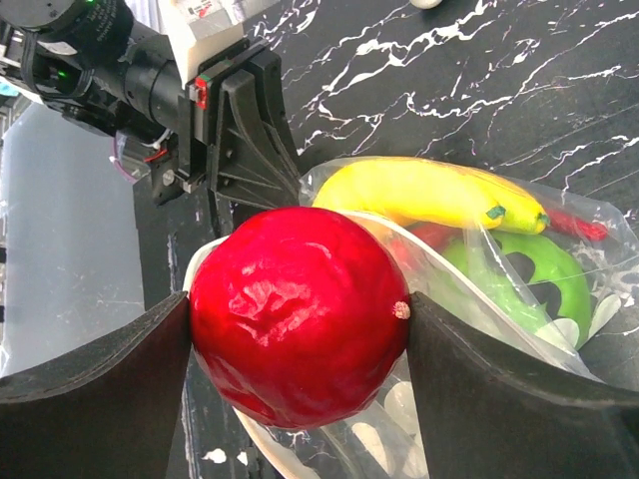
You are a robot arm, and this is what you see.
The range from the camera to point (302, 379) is 117mm.
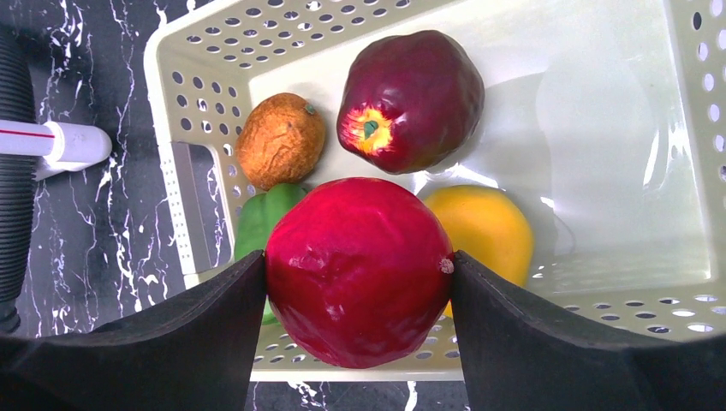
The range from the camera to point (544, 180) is 221mm.
